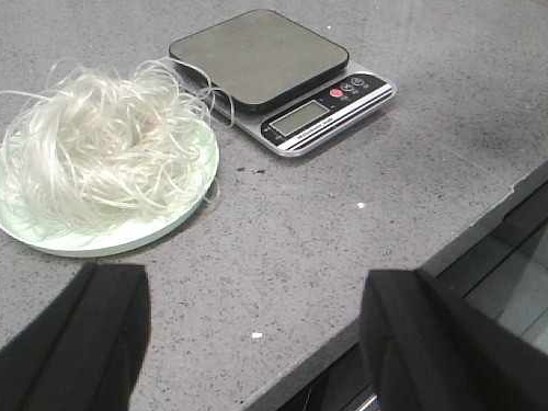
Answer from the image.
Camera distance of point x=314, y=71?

Measured from the camera, point x=314, y=71 is 493 millimetres away.

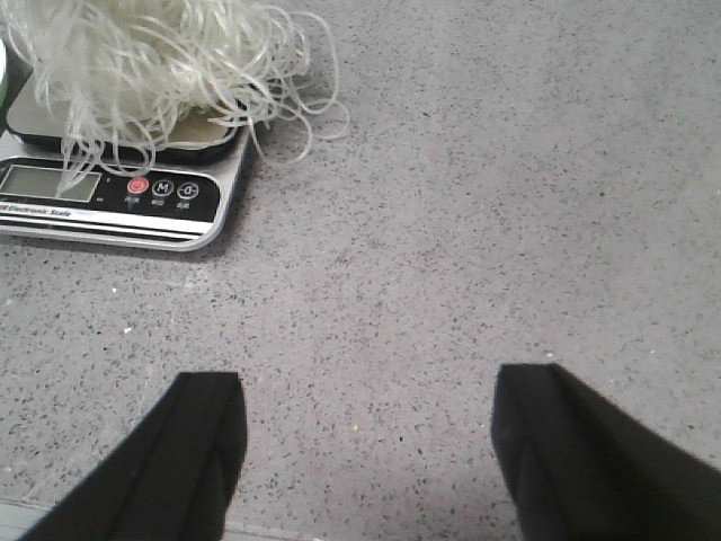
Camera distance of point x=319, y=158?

Measured from the camera, point x=319, y=158 is 364 millimetres away.

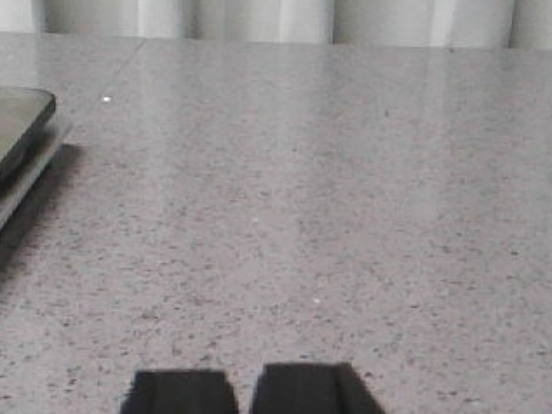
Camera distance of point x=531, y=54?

Measured from the camera, point x=531, y=54 is 762 millimetres away.

